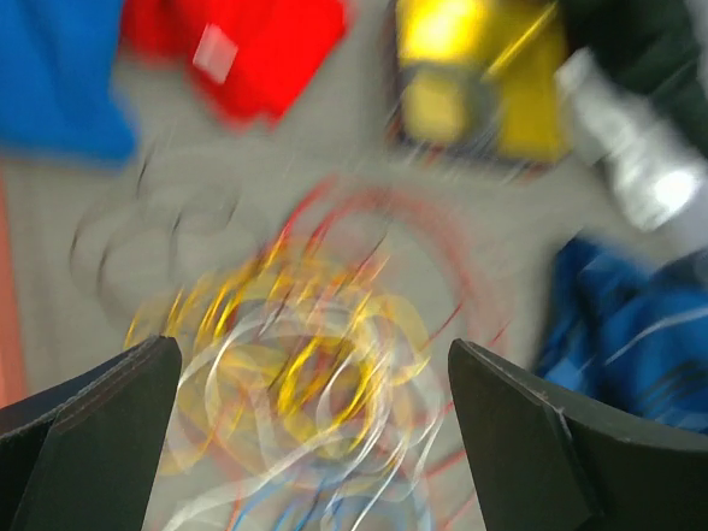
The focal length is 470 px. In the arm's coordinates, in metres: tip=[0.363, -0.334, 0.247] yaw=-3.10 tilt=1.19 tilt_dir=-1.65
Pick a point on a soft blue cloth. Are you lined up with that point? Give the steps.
Soft blue cloth: pixel (35, 59)
Where the gripper would land, going straight down: (230, 399)
Offset right in the image ~ -0.151 m
Offset up in the image ~ 0.219 m
Image right, in the arm's axes = (cos(yaw), sin(yaw)) = (cos(-3.10), sin(-3.10)) = (-0.999, -0.042)
Image up, in the arm's axes = (-sin(yaw), cos(yaw)) = (0.042, -0.999)
Move = offset right * image right + offset up * image up = -0.151 * (-0.999, -0.042) + 0.219 * (0.042, -0.999) = (0.160, -0.212) m
Goal = tip + move = (0.363, -0.334) + (0.160, -0.212) = (0.523, -0.546) m
Distance to move = sqrt(0.160**2 + (-0.212)**2) = 0.266 m
Lined up (within 0.02 m)? 0.266 >= 0.02, so no
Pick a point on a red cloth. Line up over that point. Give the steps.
Red cloth: pixel (283, 39)
Where the gripper would land, going straight down: (230, 399)
Offset right in the image ~ 0.022 m
Offset up in the image ~ 0.296 m
Image right, in the arm's axes = (cos(yaw), sin(yaw)) = (cos(-3.10), sin(-3.10)) = (-0.999, -0.042)
Image up, in the arm's axes = (-sin(yaw), cos(yaw)) = (0.042, -0.999)
Move = offset right * image right + offset up * image up = 0.022 * (-0.999, -0.042) + 0.296 * (0.042, -0.999) = (-0.010, -0.297) m
Goal = tip + move = (0.363, -0.334) + (-0.010, -0.297) = (0.353, -0.631) m
Distance to move = sqrt((-0.010)**2 + (-0.297)**2) = 0.297 m
Lined up before the move (within 0.02 m)? 0.297 >= 0.02, so no
